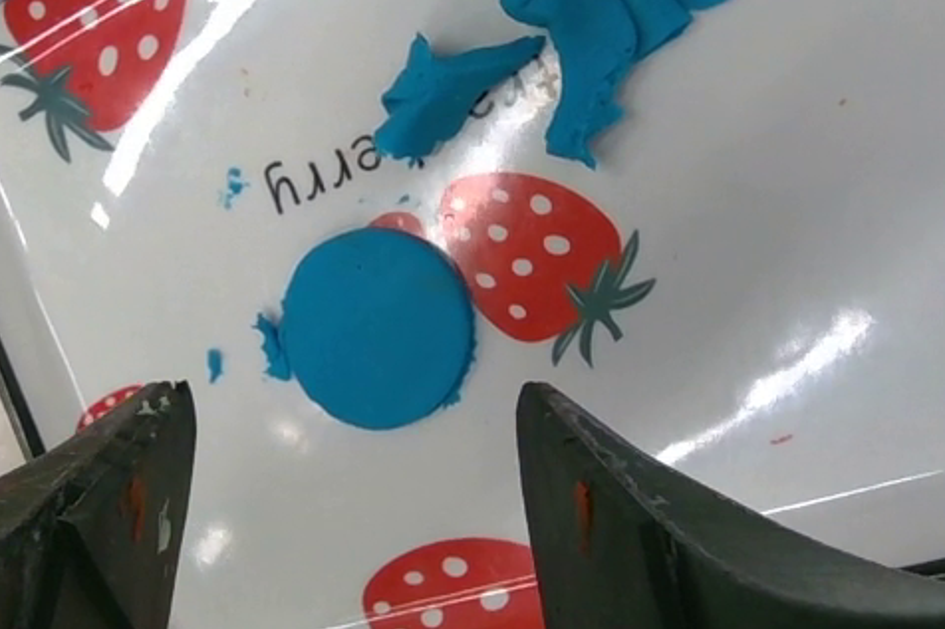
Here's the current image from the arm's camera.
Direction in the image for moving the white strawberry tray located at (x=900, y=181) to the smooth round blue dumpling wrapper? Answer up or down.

Down.

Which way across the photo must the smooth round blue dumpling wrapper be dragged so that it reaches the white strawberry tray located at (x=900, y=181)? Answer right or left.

Right.

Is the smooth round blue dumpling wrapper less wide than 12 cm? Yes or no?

Yes.

